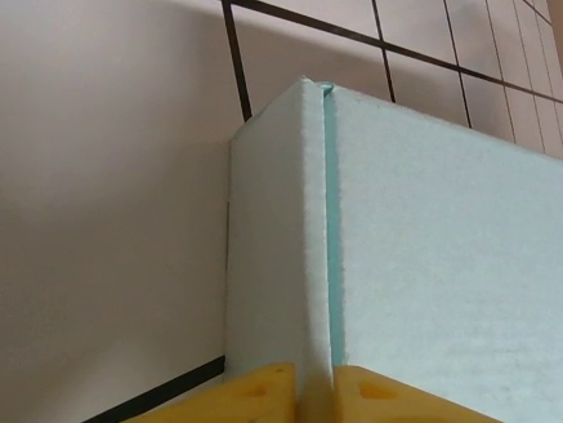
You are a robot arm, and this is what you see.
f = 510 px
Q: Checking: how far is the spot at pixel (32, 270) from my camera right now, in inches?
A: 3.8 in.
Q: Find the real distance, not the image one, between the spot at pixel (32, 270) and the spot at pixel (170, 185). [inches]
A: 1.5 in.
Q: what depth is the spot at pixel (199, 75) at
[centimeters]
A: 13.7 cm.
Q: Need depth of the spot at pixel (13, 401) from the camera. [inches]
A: 3.6 in.
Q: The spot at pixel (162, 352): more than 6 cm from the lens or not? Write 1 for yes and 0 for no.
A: 1
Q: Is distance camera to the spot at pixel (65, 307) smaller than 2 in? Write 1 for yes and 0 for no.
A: 0
